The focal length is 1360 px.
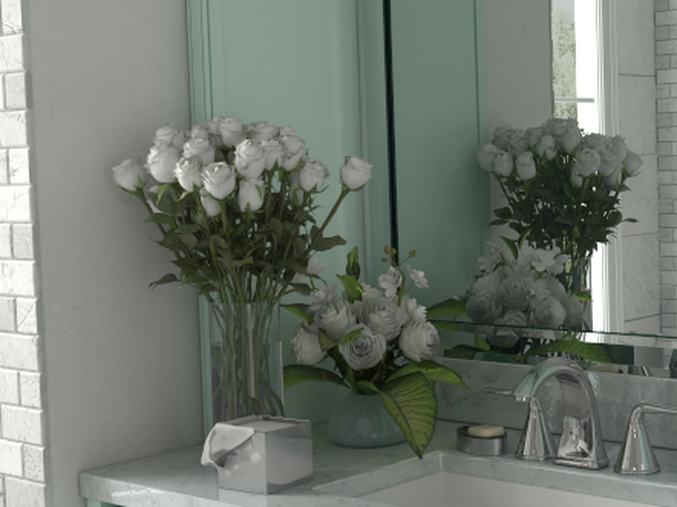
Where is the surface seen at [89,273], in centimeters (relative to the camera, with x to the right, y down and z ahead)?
(-45, 4, 257)

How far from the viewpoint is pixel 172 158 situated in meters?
2.42

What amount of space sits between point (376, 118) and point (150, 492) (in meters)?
0.97

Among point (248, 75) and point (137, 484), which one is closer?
point (137, 484)

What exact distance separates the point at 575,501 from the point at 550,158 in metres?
0.68

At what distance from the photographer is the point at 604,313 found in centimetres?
258

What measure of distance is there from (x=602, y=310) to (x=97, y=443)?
981 millimetres

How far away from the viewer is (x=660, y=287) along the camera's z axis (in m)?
2.49

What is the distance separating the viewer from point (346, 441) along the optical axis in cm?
265

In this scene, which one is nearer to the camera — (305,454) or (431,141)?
(305,454)

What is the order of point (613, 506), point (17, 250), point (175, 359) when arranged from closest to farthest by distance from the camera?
point (613, 506) → point (17, 250) → point (175, 359)

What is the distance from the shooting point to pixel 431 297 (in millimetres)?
2894

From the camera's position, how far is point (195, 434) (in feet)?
9.05

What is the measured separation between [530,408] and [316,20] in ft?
3.15

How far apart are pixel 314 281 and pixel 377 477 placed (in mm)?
567

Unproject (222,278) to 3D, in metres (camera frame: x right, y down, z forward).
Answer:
(-0.20, 0.04, 2.48)

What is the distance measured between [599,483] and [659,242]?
1.54ft

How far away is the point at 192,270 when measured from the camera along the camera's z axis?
8.04ft

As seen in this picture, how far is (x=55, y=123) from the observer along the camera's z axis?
8.25ft

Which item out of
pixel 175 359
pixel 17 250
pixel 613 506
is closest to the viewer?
pixel 613 506

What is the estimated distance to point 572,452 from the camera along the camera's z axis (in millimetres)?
2403

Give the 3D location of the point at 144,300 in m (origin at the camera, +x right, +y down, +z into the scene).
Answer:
(-0.37, 0.09, 2.66)
